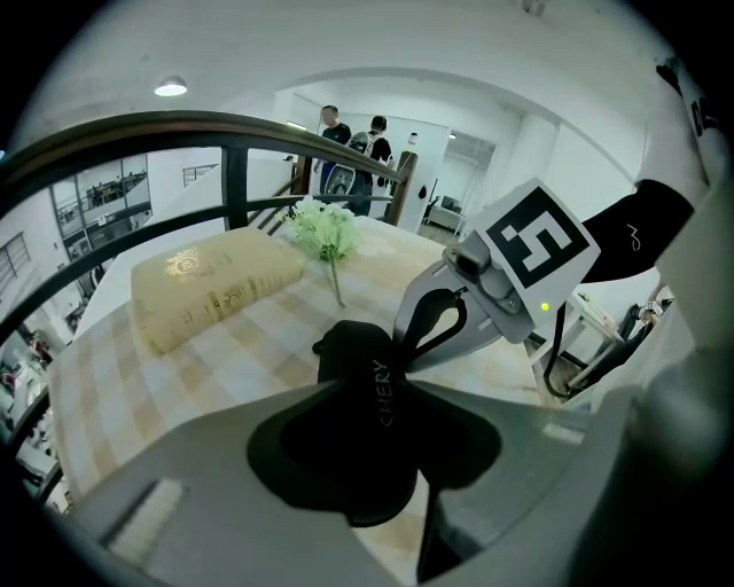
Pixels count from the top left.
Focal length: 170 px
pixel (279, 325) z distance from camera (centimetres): 18.9
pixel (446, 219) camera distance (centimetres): 501.7
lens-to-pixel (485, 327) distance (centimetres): 12.5
